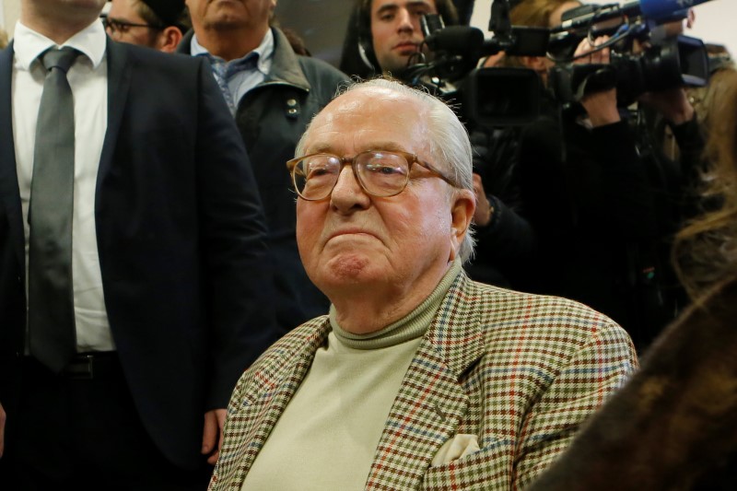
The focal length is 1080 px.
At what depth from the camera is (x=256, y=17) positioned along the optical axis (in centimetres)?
290

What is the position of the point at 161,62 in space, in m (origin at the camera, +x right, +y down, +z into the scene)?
(-0.48, -0.43, 2.51)

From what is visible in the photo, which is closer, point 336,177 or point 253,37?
point 336,177

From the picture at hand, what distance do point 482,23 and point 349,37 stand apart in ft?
3.08

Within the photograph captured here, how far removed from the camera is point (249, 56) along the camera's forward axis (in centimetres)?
287

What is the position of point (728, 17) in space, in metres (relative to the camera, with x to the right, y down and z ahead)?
(1.02, -0.65, 3.07)

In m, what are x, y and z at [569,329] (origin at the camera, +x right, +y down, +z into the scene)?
(0.29, 0.12, 1.55)

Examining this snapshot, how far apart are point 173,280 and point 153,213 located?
0.50ft

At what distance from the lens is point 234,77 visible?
289 centimetres

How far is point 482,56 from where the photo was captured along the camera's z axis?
2.91 meters

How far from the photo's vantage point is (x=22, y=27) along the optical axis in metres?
2.42

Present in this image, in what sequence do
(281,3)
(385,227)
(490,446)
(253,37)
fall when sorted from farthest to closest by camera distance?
(281,3)
(253,37)
(385,227)
(490,446)

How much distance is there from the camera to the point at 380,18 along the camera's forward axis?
3.28m

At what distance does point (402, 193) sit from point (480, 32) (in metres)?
1.22

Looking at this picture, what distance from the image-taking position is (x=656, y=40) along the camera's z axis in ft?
9.05

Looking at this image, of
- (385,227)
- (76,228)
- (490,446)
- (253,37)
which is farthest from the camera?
(253,37)

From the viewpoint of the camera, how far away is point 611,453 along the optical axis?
753 millimetres

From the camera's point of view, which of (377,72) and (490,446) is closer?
(490,446)

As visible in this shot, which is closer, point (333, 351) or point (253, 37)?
point (333, 351)

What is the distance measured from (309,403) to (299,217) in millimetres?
313

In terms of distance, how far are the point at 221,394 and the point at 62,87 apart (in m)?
0.75

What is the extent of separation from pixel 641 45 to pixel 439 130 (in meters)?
1.22

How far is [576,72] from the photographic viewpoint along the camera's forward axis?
2.83 meters
